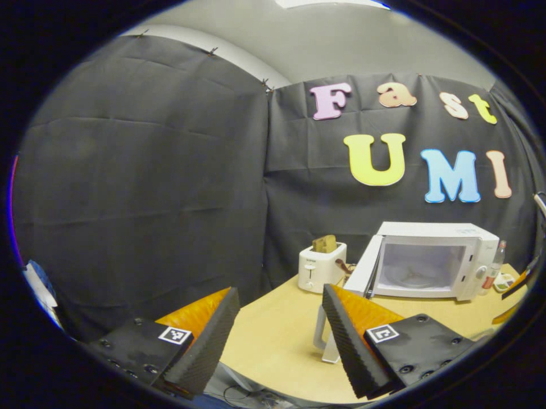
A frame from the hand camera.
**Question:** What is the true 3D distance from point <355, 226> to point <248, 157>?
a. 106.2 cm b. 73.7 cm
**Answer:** b. 73.7 cm

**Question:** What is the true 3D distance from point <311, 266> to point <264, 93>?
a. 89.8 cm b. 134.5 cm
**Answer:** b. 134.5 cm

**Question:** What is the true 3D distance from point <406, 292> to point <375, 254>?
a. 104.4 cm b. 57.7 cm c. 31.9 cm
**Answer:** c. 31.9 cm

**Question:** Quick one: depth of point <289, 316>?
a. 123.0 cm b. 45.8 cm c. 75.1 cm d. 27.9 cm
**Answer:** b. 45.8 cm

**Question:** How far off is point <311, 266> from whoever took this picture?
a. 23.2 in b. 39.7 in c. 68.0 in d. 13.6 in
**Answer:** a. 23.2 in

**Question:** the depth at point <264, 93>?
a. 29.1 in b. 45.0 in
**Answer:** b. 45.0 in

